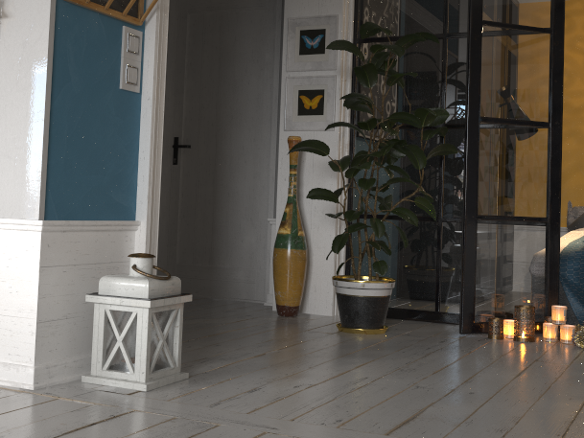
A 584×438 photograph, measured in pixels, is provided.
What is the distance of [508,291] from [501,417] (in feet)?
6.72

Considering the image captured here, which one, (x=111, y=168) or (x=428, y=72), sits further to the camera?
(x=428, y=72)

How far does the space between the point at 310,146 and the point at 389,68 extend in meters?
0.70

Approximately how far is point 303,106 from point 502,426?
313 centimetres

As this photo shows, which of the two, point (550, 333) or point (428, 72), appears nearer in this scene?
point (550, 333)

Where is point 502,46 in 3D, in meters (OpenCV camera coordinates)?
(1.21, -0.99, 4.80)

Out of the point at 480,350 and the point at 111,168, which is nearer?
the point at 111,168

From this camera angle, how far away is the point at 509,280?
191 inches

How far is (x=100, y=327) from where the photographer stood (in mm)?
3179

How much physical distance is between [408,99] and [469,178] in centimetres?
86

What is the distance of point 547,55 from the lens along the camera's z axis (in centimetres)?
490

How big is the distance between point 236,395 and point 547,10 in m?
3.11

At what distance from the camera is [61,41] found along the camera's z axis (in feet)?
10.1

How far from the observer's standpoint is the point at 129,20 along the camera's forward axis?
3.41 meters

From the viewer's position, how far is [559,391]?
332 cm

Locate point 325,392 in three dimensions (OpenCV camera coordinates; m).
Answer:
(0.12, 0.64, 3.17)

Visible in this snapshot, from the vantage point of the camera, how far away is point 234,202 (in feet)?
20.2

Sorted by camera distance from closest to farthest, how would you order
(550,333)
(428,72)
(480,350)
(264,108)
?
(480,350) → (550,333) → (428,72) → (264,108)

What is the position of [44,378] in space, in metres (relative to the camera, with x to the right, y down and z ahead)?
(-0.88, 0.57, 3.08)

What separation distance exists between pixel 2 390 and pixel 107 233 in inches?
28.0

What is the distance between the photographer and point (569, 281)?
5.32 m

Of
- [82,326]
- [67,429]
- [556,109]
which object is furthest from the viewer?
[556,109]

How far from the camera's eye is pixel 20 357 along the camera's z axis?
3.08 m
